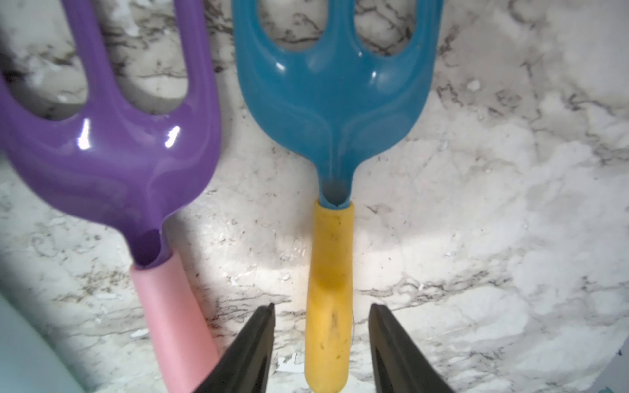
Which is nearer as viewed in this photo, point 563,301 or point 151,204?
point 151,204

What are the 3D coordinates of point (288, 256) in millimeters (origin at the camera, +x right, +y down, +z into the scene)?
(-14, 29, 112)

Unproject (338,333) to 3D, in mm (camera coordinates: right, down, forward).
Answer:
(10, 59, 101)

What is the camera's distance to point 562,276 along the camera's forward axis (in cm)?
15.1

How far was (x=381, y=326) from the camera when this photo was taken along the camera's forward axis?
81 mm

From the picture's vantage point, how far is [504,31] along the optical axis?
0.088 metres

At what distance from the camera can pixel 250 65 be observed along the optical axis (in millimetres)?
74

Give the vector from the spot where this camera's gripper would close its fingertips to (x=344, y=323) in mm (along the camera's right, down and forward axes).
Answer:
(12, 4, 6)

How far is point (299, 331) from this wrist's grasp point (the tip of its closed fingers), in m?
0.047

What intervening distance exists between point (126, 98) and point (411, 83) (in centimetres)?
10.3

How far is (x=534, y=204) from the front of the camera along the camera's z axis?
0.405 ft

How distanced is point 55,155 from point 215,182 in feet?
0.166

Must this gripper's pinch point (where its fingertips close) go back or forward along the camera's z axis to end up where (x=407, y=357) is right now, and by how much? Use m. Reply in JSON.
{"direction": "back", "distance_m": 0.030}

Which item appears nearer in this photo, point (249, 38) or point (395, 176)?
point (249, 38)

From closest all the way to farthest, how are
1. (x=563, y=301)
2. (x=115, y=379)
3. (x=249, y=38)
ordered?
(x=249, y=38)
(x=115, y=379)
(x=563, y=301)

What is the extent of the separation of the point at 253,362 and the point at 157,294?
0.164 feet

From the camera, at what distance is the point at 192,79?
0.248 feet

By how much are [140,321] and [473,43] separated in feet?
0.642

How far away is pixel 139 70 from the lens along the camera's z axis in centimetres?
7.6

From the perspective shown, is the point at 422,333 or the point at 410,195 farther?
the point at 422,333

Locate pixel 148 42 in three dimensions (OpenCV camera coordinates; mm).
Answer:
(-56, -48, 74)

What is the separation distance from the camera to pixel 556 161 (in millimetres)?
115

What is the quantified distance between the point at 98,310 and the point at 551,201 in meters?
0.245

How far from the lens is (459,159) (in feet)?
0.349

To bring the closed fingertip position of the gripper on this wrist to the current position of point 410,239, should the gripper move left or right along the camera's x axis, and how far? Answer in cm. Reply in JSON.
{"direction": "right", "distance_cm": 5.1}

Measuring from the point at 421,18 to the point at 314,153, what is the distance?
5.8 centimetres

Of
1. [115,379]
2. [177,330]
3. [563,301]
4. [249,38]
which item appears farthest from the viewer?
[563,301]
